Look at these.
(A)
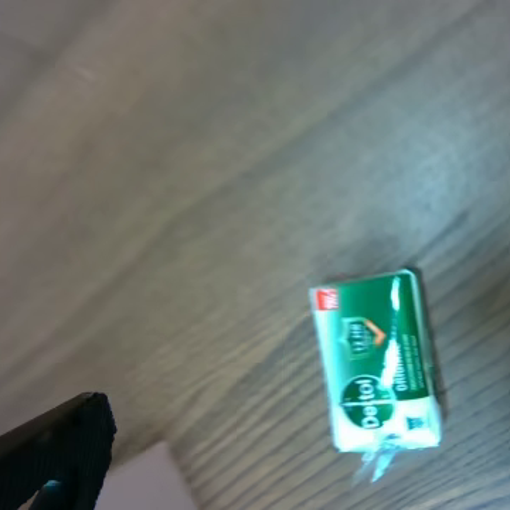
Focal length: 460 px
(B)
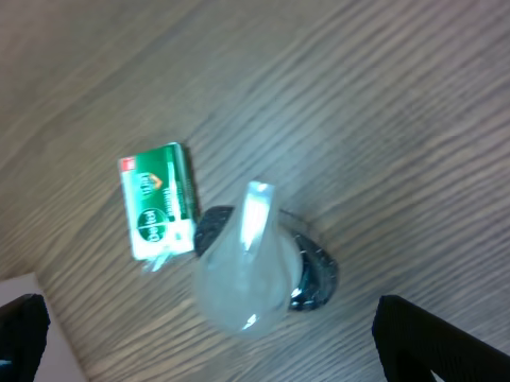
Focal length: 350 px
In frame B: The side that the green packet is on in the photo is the left.
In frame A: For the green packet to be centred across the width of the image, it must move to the left.
